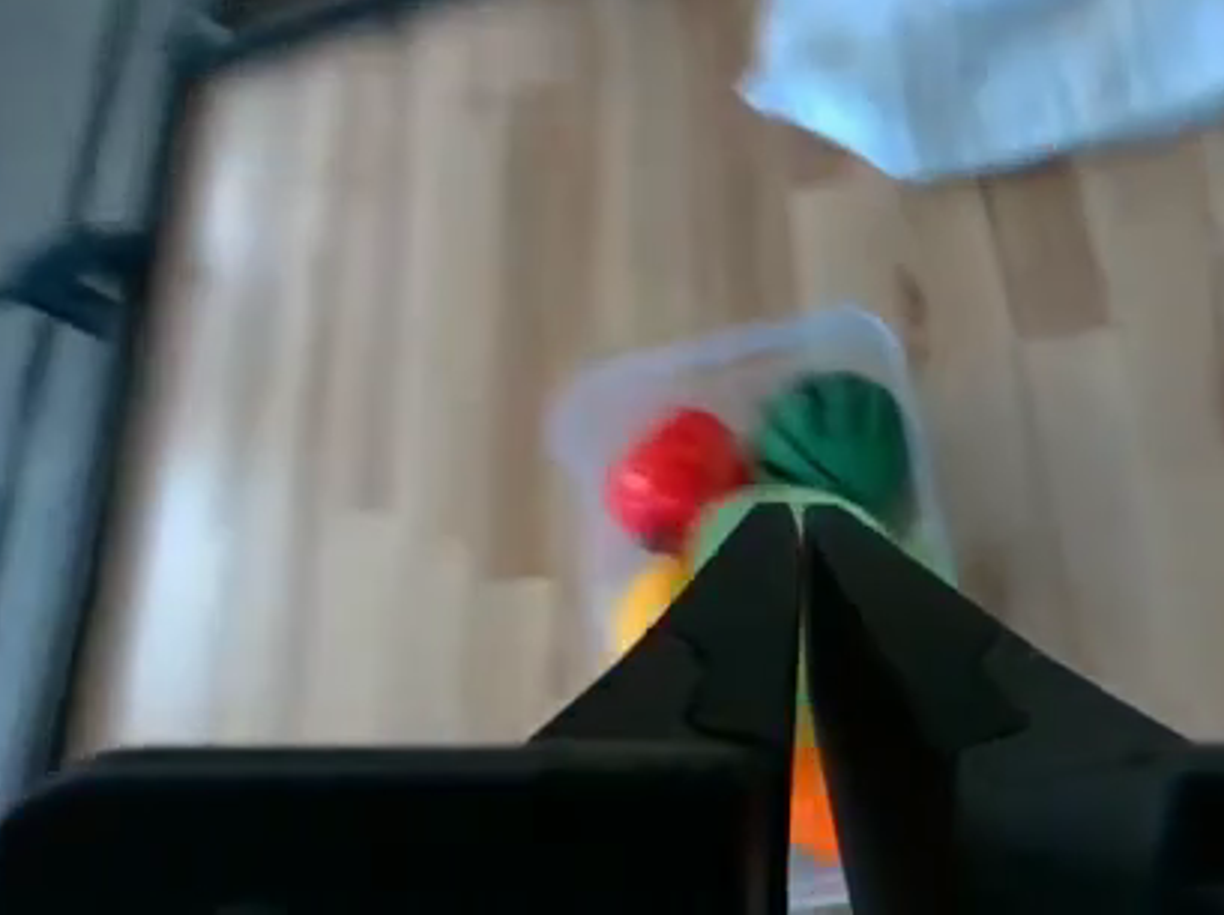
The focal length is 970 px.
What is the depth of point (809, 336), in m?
0.451
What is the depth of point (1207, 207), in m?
0.410
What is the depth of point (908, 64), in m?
0.446
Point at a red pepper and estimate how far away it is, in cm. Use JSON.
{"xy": [680, 467], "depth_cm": 39.2}
